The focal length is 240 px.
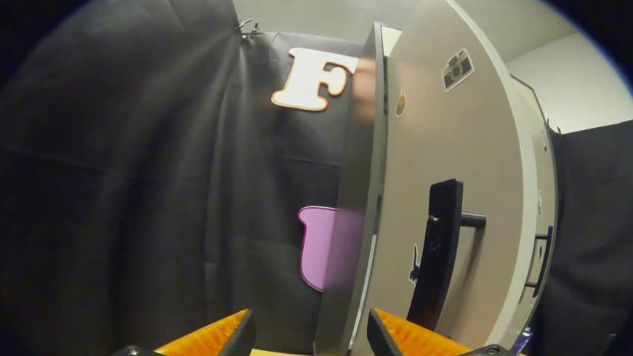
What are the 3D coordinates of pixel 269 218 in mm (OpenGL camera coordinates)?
(-144, -139, -694)

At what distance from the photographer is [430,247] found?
0.13 meters

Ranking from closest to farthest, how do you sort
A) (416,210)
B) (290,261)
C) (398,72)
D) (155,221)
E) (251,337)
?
(251,337) → (416,210) → (398,72) → (155,221) → (290,261)

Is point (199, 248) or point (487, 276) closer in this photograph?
point (487, 276)

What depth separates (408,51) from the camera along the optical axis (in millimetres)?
310

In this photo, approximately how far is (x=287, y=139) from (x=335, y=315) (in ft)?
1.91

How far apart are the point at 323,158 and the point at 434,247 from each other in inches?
24.38

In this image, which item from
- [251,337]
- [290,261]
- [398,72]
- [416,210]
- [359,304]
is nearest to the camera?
[251,337]

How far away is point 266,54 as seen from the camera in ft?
2.56

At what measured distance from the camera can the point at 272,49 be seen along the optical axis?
0.79m

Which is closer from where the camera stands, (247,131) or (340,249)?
(340,249)

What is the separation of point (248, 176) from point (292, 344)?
0.69 meters

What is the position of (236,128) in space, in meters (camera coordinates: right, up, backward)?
(-0.256, 0.187, -0.712)

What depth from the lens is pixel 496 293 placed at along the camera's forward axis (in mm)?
92

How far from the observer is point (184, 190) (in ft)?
1.71

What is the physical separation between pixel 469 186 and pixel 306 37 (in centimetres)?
96.3

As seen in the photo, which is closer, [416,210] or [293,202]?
[416,210]

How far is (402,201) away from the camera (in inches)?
10.62

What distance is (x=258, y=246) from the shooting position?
675 mm

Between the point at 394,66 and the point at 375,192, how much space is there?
0.883ft

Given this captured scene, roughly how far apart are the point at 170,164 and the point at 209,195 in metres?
0.18

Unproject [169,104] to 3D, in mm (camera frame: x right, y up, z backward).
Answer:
(-325, 201, -427)

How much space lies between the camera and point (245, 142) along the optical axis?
0.72 meters
